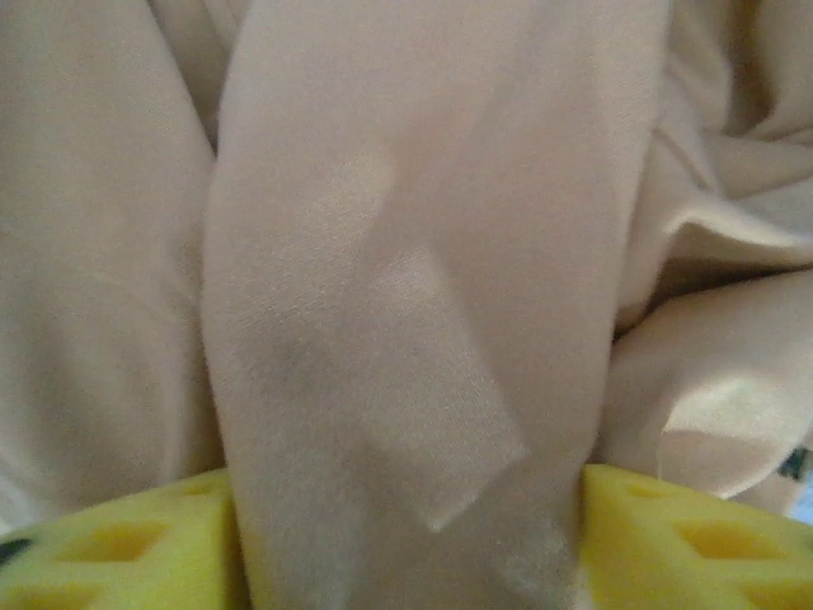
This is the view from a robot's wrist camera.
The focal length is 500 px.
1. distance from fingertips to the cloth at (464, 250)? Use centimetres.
4.6 cm
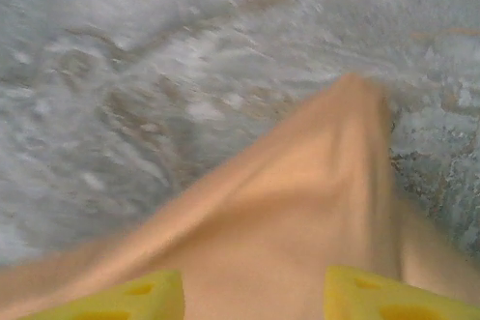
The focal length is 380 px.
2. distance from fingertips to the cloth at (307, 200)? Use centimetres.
17.1 cm
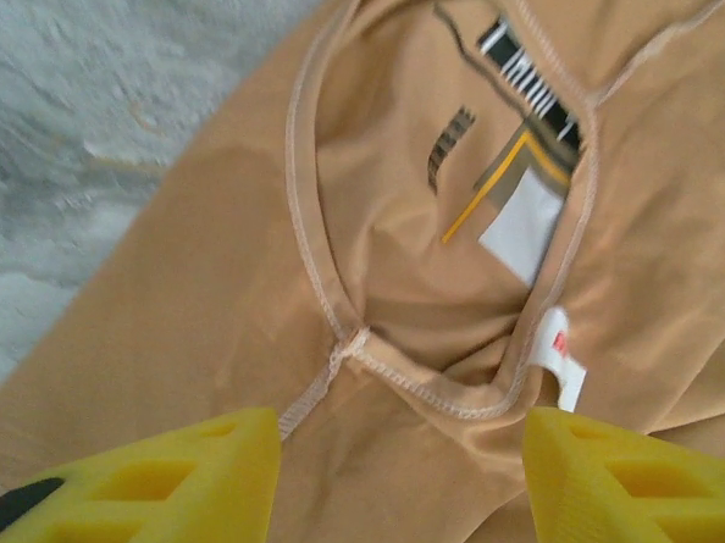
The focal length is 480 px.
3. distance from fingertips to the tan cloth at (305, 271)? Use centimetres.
10.8 cm
